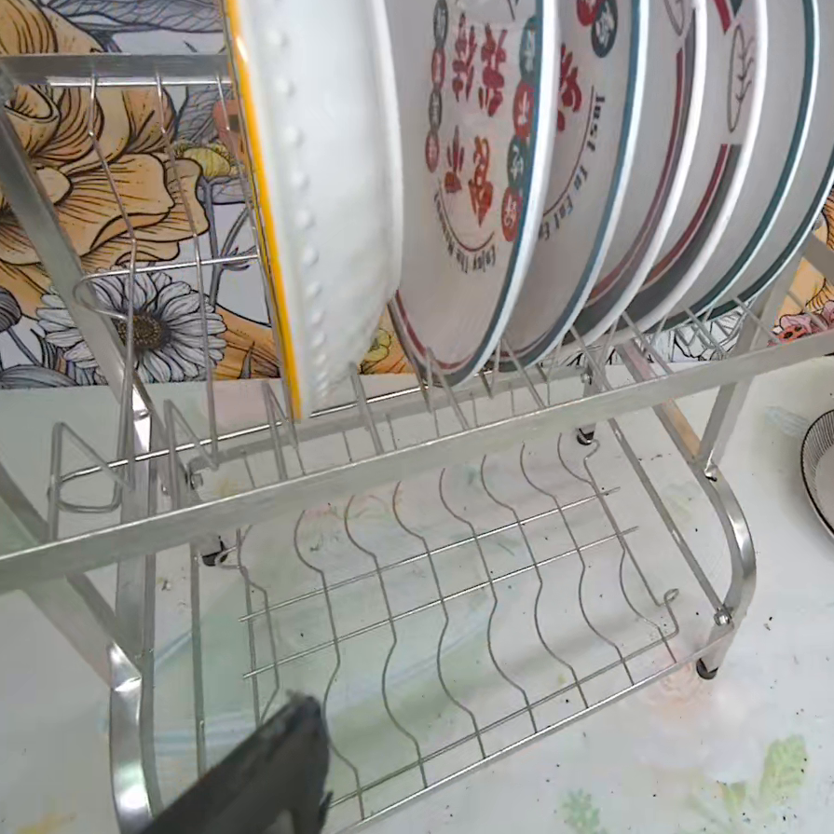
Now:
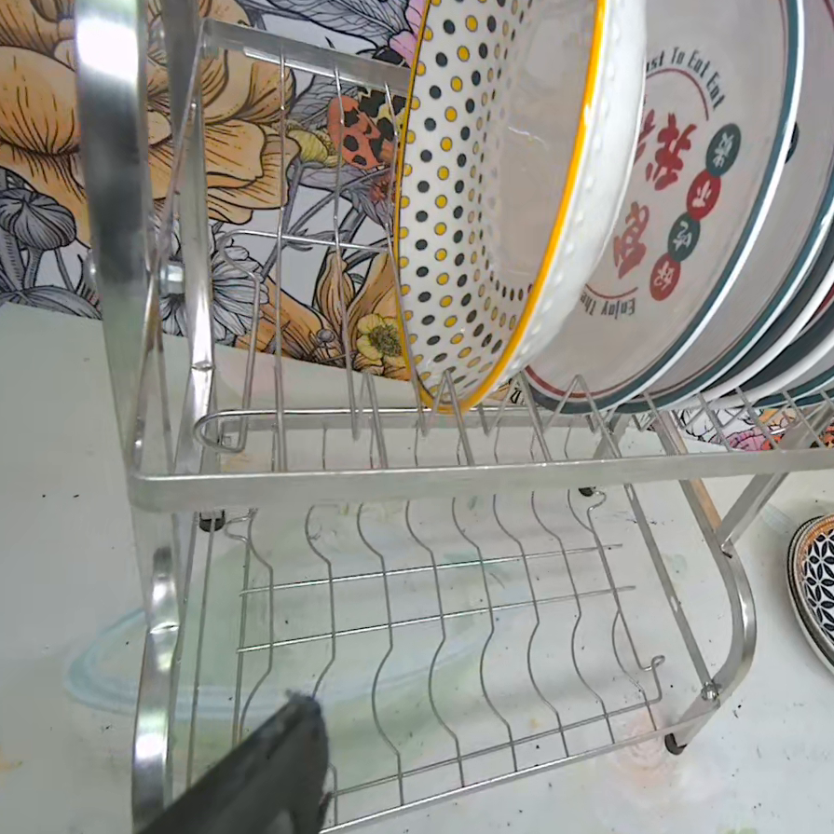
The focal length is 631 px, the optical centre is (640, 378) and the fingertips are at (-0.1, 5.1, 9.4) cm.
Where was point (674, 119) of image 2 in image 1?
[489, 30]
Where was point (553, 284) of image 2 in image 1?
[299, 263]
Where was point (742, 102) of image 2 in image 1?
out of view
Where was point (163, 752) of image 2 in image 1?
[146, 792]
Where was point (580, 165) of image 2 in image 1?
[262, 117]
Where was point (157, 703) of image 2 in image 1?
[135, 751]
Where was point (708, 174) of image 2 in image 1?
[524, 84]
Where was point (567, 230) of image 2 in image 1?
[280, 196]
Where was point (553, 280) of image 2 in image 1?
[296, 252]
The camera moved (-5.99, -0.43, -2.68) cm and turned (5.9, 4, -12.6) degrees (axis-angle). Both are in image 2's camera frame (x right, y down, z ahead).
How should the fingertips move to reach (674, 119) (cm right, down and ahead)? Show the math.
In image 1: (489, 30)
Lens distortion: small
Corrected for the turn = (489, 30) rotated by (-5.9, -4, 12.6) degrees = (521, 78)
Shift in x = 521 − 674 = -153 px
Pixels from centre = 521 − 640 = -119 px
Depth = (focal length × move right − pixels from centre × move ahead) / shift = (631 × (-5.99) − (-119) × (-2.68)) / (-153) = (-3779.69 − 318.92) / (-153) = -4098.61 / (-153) = 26.8 cm
Right of the camera ≈ 1.4 cm
Down from the camera ≈ -10.3 cm
From the fingertips = (right, down, depth) − fingertips = (1.4, -10.3, 26.8) − (-0.1, 5.1, 9.4) = (1.5, -15.4, 17.4) cm
Would the fingertips close on that exact spot? no
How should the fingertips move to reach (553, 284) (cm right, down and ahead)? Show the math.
In image 1: (299, 263)
Lens distortion: small
Corrected for the turn = (299, 263) rotated by (-5.9, -4, 12.6) degrees = (275, 248)
Shift in x = 275 − 553 = -278 px
Pixels from centre = 275 − 640 = -365 px
Depth = (focal length × move right − pixels from centre × move ahead) / shift = (631 × (-5.99) − (-365) × (-2.68)) / (-278) = (-3779.69 − 978.2) / (-278) = -4757.89 / (-278) = 17.1 cm
Right of the camera ≈ -2.4 cm
Down from the camera ≈ -2.4 cm
From the fingertips = (right, down, depth) − fingertips = (-2.4, -2.4, 17.1) − (-0.1, 5.1, 9.4) = (-2.3, -7.5, 7.7) cm
Would the fingertips close on that exact spot? no
